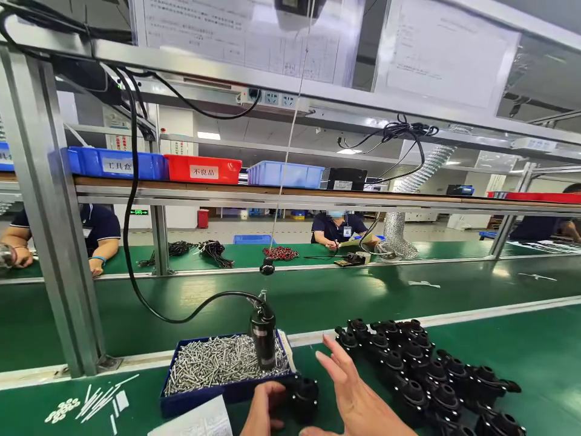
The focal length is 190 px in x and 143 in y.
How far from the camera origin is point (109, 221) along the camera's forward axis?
1.023 meters

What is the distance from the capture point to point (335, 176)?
0.639m

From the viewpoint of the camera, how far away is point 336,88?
0.333 meters

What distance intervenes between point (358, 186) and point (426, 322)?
0.615 meters

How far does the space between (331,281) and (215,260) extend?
0.583 m

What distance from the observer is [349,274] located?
3.183 ft

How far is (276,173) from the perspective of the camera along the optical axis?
0.370 m

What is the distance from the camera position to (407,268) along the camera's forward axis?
1.121m

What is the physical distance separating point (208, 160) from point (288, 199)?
0.605ft

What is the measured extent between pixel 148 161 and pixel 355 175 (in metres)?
0.566

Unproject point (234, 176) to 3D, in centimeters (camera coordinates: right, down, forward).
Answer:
(-11.0, -10.6, 36.2)

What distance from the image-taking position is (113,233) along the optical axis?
3.430 ft

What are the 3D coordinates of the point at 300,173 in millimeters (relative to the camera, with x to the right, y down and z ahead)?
(19, -118, 388)

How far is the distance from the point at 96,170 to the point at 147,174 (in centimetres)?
7.4

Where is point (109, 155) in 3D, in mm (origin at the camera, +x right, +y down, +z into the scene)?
(-305, -140, 301)

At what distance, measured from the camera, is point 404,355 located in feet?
1.409

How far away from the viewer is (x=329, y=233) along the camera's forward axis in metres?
1.655

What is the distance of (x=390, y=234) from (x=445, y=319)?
46.7cm
